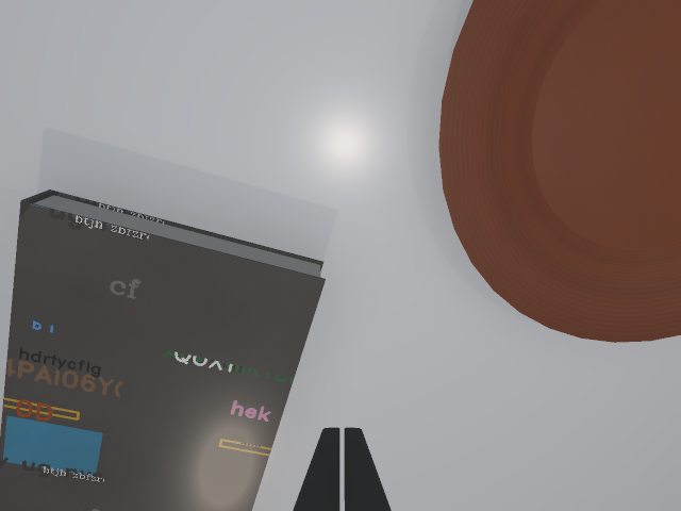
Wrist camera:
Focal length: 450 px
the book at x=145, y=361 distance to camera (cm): 22.3
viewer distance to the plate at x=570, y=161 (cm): 22.6
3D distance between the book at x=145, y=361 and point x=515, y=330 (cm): 20.2
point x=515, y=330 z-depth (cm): 26.2
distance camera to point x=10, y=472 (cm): 24.0
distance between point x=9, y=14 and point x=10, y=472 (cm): 22.5
